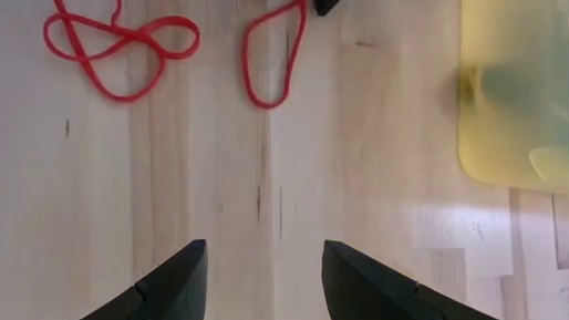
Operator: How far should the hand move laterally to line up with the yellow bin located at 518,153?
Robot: Relative to the jaws, the side-to-side position of the yellow bin located at 518,153 is 6.0 inches right.
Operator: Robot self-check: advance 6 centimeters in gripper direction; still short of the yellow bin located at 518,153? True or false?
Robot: true
